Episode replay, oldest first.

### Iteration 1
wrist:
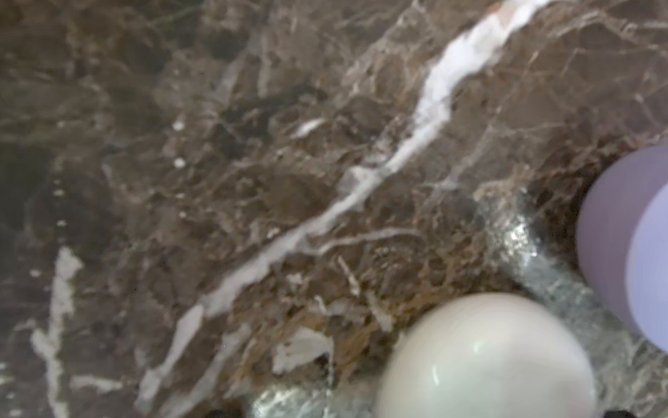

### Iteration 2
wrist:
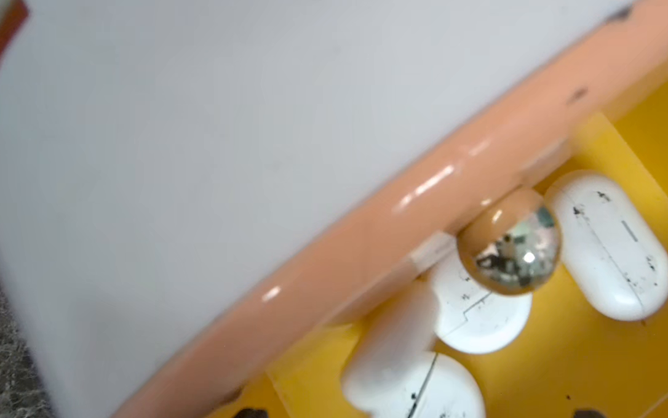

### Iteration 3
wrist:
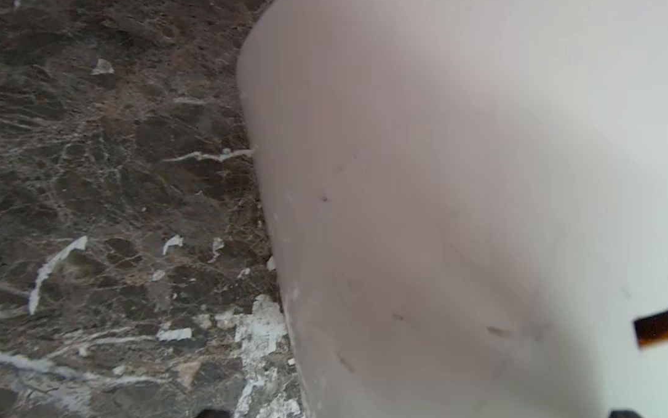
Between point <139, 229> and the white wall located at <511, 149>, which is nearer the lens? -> the white wall located at <511, 149>
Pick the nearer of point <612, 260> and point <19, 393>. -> point <612, 260>
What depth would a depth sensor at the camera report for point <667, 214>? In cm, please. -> approx. 8.3 cm
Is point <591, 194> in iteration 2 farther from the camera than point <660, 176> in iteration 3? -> yes
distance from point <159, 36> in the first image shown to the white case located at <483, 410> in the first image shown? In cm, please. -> approx. 9.3 cm
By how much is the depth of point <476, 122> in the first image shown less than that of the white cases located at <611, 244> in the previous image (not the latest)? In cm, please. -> 7.0 cm
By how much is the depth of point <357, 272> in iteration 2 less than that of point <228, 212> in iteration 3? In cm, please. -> 23.5 cm
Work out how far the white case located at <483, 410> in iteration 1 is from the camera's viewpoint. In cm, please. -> approx. 8.0 cm
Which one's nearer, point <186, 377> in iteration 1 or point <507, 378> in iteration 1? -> point <507, 378> in iteration 1
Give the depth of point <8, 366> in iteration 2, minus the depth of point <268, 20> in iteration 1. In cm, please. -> 26.0 cm
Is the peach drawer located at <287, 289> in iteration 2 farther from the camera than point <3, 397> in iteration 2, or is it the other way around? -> point <3, 397> in iteration 2
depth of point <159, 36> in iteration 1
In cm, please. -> approx. 8.6 cm
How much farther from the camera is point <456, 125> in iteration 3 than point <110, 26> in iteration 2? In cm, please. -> 2.5 cm
